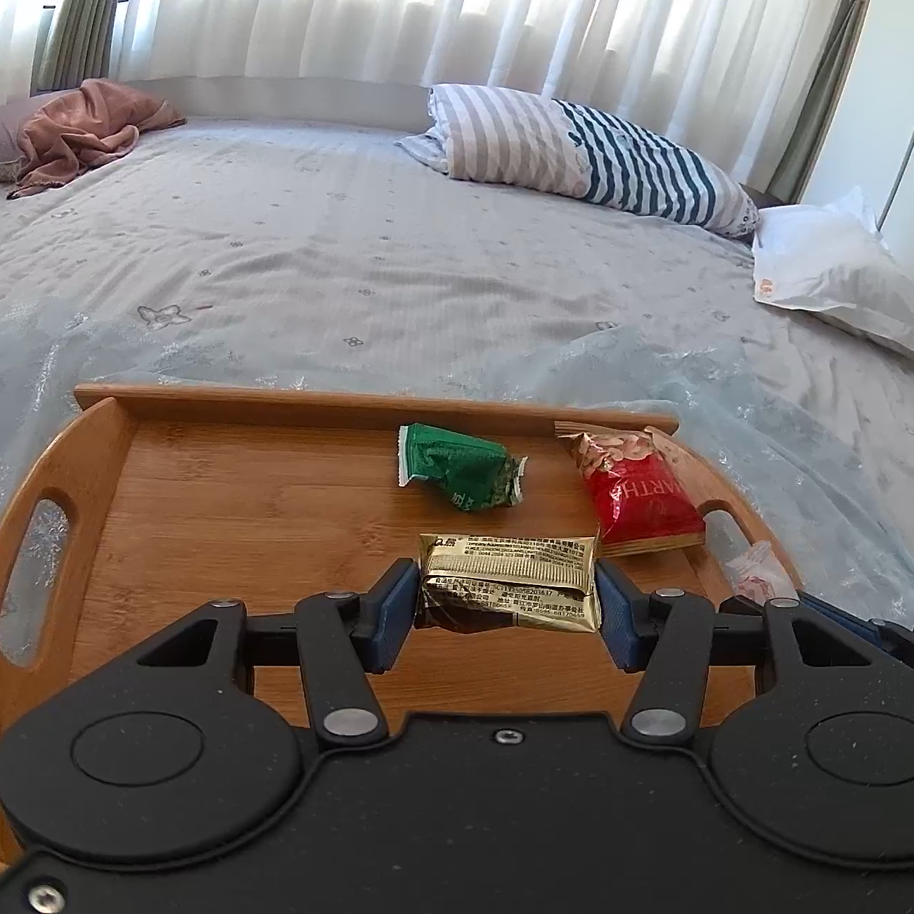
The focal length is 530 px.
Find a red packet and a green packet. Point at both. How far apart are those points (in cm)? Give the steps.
Red packet: pixel (635, 489), depth ≈ 25.7 cm
Green packet: pixel (459, 473), depth ≈ 24.9 cm
Gap across the image ≈ 8.7 cm
Depth gap = 25.7 - 24.9 = 0.8 cm
Total distance = √(gap across the image² + depth gap²) = √(8.7² + 0.8²) = 8.7 cm
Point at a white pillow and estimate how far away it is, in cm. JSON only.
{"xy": [856, 282], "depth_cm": 79.4}
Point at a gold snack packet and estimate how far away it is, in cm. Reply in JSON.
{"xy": [510, 582], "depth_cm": 13.9}
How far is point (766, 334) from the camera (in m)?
0.689
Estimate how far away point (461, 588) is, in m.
0.138
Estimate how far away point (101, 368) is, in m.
0.250
